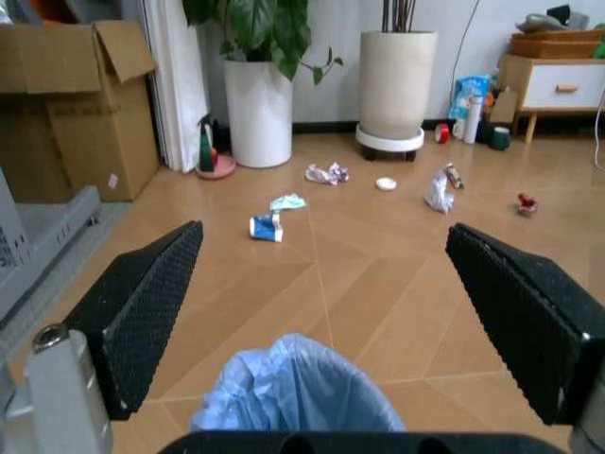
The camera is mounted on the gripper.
(1) Need depth of the bin near (297,392) from the camera.
Solution: 416 mm
(2) Need depth of pixel (28,45) from the camera.
Solution: 1036 mm
(3) Need depth of pixel (32,76) from the camera.
Solution: 1065 mm
(4) Need depth of pixel (495,52) from the camera.
Solution: 1943 mm
(5) Need depth of pixel (187,176) from the camera.
Solution: 1506 mm
(6) Need depth of pixel (559,241) from the camera.
Solution: 1079 mm
